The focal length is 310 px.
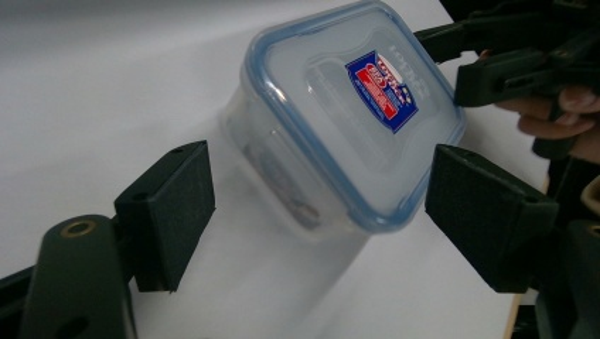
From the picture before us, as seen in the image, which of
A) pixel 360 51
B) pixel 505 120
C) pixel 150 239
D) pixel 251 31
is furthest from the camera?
pixel 505 120

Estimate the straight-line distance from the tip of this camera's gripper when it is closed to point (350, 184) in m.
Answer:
0.02

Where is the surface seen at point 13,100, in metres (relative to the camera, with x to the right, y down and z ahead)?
(-0.103, -0.025, 0.109)

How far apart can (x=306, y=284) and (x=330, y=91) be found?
89 millimetres

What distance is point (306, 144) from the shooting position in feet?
0.36

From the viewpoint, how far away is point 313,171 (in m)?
0.11

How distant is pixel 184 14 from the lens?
165 mm

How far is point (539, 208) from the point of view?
70 millimetres

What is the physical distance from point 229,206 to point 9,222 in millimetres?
74

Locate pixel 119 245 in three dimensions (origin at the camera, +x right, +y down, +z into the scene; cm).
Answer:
(-4.0, 1.7, 6.8)

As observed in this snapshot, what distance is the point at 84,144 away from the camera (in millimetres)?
116

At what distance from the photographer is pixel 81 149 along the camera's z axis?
4.54 inches

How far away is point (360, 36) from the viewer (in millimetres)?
150

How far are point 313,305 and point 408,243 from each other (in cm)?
8.2

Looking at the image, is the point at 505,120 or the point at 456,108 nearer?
the point at 456,108

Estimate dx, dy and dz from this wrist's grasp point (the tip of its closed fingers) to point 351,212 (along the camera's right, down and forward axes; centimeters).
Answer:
(1.4, 2.0, 0.5)

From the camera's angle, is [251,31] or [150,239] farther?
[251,31]

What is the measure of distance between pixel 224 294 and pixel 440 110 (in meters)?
0.14

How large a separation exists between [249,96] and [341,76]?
1.67 inches

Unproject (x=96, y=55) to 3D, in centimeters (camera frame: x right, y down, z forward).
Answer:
(-8.8, -4.9, 13.2)

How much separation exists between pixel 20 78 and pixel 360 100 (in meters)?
0.13

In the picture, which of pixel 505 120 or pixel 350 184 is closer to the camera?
pixel 350 184

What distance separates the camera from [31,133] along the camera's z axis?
10.9 centimetres

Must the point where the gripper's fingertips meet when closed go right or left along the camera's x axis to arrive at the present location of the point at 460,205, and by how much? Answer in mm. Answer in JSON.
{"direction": "right", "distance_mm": 44}

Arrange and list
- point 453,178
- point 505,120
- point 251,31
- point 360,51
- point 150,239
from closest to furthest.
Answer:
point 150,239, point 453,178, point 360,51, point 251,31, point 505,120

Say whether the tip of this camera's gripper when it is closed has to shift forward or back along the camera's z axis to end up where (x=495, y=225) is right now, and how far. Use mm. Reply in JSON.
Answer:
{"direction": "back", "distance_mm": 29}

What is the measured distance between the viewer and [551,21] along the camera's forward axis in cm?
19.8
